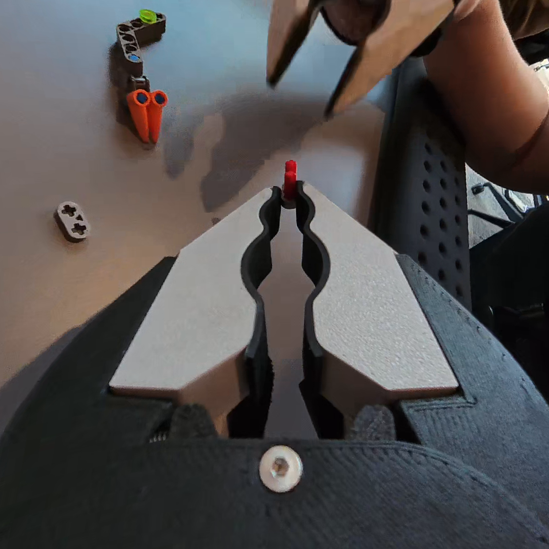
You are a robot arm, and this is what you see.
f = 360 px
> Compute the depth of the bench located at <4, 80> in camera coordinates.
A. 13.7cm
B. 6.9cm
A
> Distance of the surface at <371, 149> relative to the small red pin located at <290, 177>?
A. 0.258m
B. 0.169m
B
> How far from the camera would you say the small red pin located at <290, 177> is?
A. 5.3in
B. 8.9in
A
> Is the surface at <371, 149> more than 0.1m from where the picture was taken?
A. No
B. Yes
B
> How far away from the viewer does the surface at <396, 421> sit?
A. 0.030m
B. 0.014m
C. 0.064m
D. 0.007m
C
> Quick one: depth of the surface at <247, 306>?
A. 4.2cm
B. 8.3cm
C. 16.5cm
B
